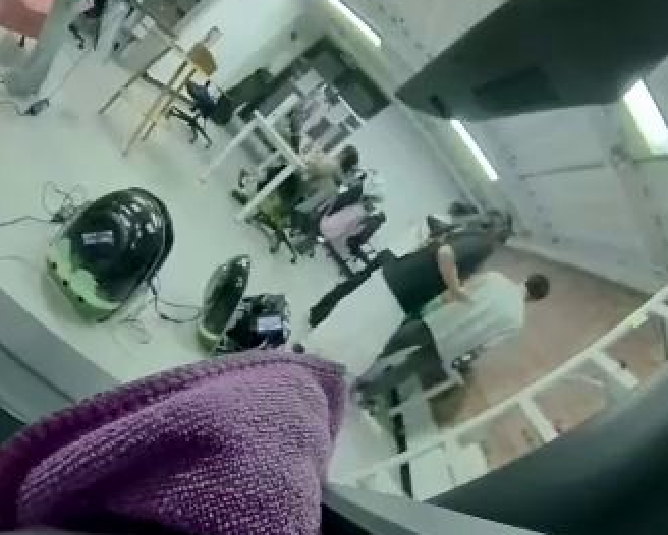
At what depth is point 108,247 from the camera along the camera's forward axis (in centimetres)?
75.7

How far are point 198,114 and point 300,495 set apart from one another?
4147 millimetres

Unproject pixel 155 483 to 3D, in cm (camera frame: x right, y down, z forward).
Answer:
(-4.0, 4.9, 5.3)

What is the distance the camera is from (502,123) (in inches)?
146.58

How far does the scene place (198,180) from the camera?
265.3 centimetres

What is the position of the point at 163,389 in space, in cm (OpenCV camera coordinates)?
(-4.7, 3.3, 7.2)

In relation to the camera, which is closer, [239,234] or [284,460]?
[284,460]

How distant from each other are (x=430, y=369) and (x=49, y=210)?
2.508 metres

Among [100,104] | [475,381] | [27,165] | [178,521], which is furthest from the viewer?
[475,381]

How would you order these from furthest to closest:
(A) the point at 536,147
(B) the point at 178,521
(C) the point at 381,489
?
(A) the point at 536,147 → (C) the point at 381,489 → (B) the point at 178,521

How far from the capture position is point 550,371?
222.0 centimetres

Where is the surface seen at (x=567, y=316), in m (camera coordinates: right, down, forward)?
(2.232, 0.373, 2.647)

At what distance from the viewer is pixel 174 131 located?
9.928ft

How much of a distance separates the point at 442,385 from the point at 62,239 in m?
2.961

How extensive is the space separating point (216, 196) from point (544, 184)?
3.859 meters

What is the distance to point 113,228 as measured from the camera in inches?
30.00

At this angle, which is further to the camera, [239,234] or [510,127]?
[510,127]

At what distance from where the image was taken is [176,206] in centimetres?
194.8

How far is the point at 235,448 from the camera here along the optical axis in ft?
0.210

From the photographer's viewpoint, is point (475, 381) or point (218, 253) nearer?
point (218, 253)

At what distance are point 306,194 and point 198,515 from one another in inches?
121.12

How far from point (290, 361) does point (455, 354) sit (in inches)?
91.84

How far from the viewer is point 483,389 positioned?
2.546 meters
